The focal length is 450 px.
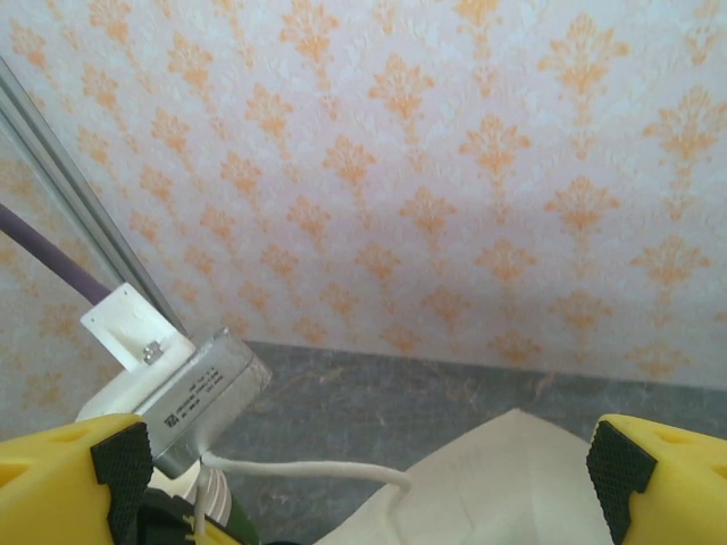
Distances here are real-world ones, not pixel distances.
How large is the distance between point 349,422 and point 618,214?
1.219 feet

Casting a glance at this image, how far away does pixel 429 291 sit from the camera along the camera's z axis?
516 millimetres

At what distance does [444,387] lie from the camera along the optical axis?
54.5 centimetres

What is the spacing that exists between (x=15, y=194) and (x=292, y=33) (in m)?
0.446

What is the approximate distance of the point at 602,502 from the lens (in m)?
0.089

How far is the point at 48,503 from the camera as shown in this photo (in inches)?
2.59

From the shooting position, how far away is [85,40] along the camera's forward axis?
1.554ft

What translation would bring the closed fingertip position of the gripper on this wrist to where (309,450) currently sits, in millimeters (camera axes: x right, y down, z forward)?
(-70, 180, 430)

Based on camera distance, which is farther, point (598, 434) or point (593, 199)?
point (593, 199)

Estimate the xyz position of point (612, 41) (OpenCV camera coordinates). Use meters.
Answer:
(0.172, -0.160, 0.309)

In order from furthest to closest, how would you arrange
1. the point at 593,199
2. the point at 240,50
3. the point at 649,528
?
the point at 240,50 > the point at 593,199 > the point at 649,528

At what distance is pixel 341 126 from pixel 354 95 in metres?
0.035

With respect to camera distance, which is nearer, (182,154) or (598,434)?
(598,434)

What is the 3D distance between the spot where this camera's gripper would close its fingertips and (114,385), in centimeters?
9.0

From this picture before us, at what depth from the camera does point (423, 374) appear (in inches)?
22.47

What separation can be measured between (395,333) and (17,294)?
1.632 ft

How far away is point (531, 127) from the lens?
0.366m

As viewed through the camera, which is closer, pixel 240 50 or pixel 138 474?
pixel 138 474

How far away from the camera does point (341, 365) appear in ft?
2.045

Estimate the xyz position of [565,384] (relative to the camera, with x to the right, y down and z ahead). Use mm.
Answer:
(225, 132, 503)

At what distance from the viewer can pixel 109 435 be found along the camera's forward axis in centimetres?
8.0

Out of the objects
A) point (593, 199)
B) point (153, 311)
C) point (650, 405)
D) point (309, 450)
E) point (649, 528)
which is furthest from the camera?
point (309, 450)

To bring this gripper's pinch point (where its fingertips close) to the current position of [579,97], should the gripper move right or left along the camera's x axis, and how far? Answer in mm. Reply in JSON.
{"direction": "right", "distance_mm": 162}

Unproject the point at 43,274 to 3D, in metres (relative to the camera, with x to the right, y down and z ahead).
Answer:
(-0.445, 0.007, 0.603)

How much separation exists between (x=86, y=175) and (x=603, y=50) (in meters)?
0.639

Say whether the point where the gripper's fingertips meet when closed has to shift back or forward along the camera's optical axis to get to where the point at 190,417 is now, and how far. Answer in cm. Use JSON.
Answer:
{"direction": "forward", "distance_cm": 4.0}

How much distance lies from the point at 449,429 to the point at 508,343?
121 millimetres
